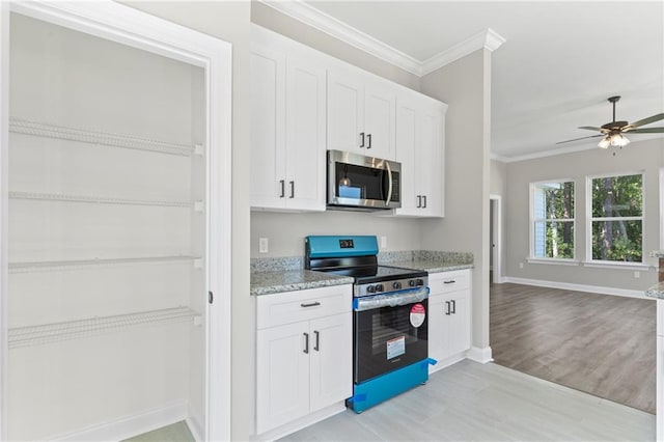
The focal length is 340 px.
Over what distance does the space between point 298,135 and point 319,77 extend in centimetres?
49

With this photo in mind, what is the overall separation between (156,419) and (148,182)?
4.90 feet

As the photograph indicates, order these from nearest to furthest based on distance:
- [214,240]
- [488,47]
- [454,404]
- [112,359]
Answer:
[214,240] → [112,359] → [454,404] → [488,47]

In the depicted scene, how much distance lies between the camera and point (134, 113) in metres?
2.11

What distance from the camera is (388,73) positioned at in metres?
3.54

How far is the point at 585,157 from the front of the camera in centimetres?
686

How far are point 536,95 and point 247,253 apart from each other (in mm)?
4500

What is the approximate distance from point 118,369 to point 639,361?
4.36 meters

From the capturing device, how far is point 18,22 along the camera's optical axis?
178 centimetres

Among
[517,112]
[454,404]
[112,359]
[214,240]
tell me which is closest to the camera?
[214,240]

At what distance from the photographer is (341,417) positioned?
2.26m

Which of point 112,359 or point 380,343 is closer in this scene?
point 112,359

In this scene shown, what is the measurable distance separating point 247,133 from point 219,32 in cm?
51

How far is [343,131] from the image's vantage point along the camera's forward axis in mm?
2734

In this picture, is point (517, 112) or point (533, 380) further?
point (517, 112)

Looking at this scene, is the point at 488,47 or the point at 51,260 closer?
the point at 51,260

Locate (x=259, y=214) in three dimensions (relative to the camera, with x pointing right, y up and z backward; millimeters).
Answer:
(-548, 51, -2609)

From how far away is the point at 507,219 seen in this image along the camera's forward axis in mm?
8070

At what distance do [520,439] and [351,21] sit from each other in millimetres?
3298

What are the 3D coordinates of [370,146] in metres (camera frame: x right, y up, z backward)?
(0.33, 0.63, -2.90)

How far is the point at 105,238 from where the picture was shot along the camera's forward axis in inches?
79.0

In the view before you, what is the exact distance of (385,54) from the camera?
11.3 ft

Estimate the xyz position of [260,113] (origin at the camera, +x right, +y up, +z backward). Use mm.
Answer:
(-474, 716, -2289)
